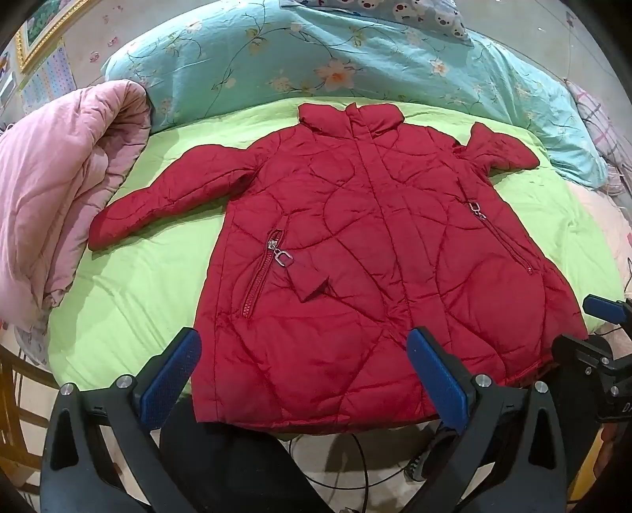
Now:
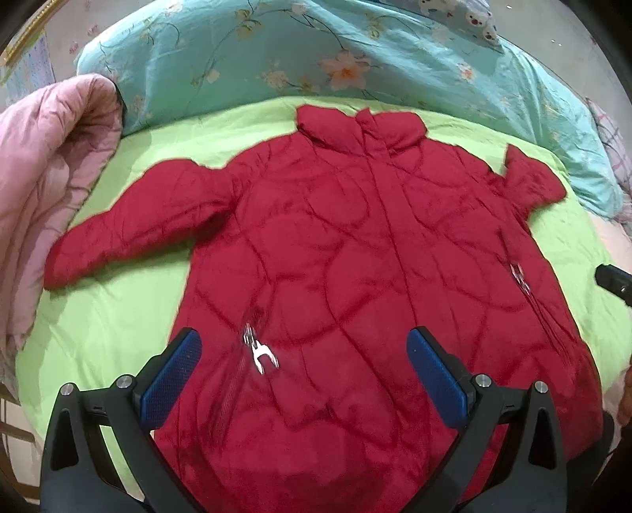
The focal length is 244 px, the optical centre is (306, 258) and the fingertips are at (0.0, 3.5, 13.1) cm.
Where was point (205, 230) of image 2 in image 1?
[236, 187]
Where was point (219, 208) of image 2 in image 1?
[247, 171]
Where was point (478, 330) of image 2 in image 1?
[440, 240]
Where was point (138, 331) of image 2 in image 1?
[182, 263]
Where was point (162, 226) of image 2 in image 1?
[204, 186]
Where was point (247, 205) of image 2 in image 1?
[266, 170]
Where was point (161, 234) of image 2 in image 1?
[203, 192]
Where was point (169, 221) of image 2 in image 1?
[210, 182]
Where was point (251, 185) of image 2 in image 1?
[268, 159]
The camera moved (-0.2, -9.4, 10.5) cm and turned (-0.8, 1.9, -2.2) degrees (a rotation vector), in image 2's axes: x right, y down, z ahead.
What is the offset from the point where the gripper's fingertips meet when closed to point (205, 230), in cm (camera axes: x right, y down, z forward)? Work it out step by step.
Same point in image 1: (236, 187)
Lens distortion: too large to triangulate
Estimated depth ≈ 29.4 cm
Right of the camera ≈ -13.0 cm
Down from the camera ≈ -3.6 cm
From the fingertips = (right, down, depth) − fingertips = (-13.0, -3.6, 29.4) − (0.0, 3.5, 13.1) = (-13.0, -7.1, 16.3) cm
If I closed now, would that point be between the fingertips? no
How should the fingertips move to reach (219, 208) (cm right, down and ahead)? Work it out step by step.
Same point in image 1: (247, 171)
Lens distortion: too large to triangulate
Estimated depth ≈ 27.9 cm
Right of the camera ≈ -10.6 cm
Down from the camera ≈ -6.1 cm
From the fingertips = (right, down, depth) − fingertips = (-10.6, -6.1, 27.9) − (0.0, 3.5, 13.1) = (-10.6, -9.6, 14.8) cm
If I closed now, would that point be between the fingertips? no
